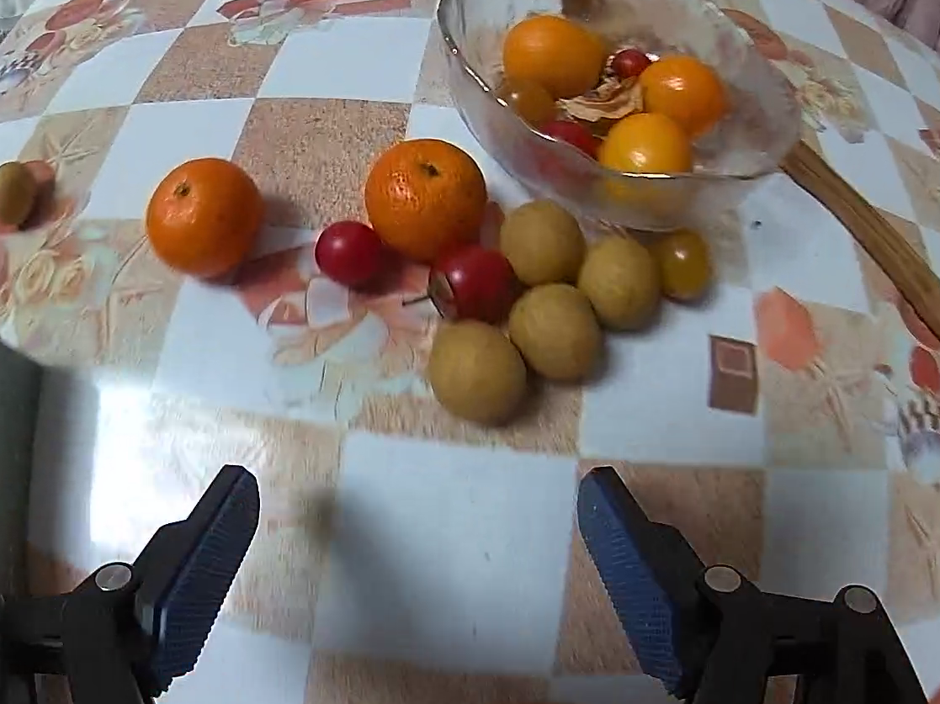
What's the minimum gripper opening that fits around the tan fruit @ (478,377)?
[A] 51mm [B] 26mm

B

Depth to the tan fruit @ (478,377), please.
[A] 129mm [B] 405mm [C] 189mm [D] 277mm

A

